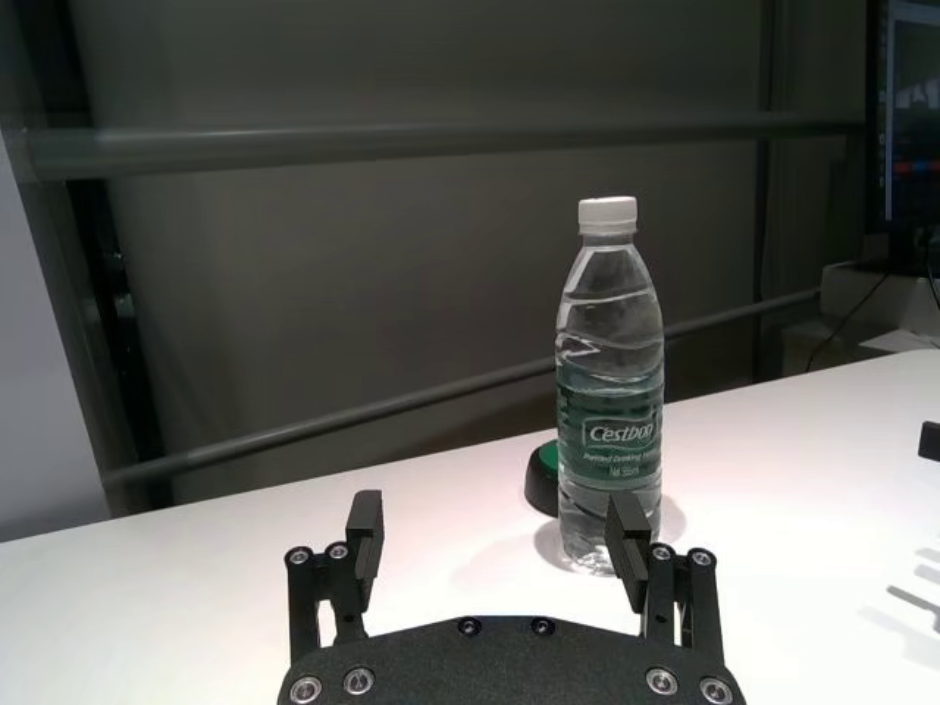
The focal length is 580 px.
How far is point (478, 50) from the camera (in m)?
0.921
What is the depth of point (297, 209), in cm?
84.6
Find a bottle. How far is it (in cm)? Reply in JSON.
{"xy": [608, 341], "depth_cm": 31.7}
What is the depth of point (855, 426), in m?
0.527
